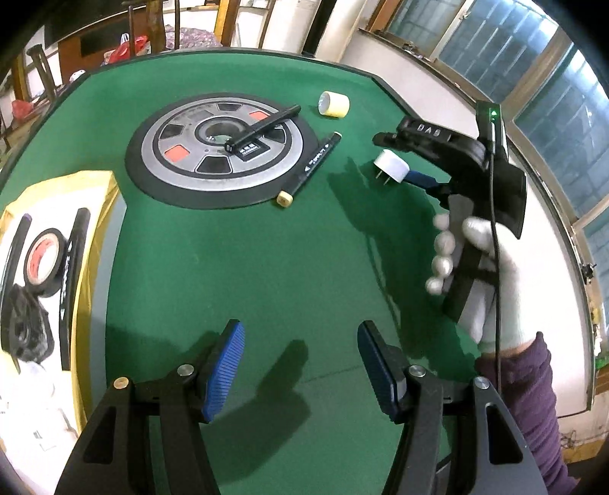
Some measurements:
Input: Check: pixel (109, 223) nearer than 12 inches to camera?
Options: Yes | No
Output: Yes
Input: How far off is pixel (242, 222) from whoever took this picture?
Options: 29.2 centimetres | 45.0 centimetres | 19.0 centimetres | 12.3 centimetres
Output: 19.0 centimetres
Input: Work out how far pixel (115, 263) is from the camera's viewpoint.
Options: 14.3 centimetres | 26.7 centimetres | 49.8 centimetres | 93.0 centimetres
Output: 14.3 centimetres
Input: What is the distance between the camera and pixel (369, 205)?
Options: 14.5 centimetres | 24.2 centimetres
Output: 24.2 centimetres
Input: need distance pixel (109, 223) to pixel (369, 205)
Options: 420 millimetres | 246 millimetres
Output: 246 millimetres
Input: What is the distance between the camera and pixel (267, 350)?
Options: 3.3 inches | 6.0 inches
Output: 6.0 inches
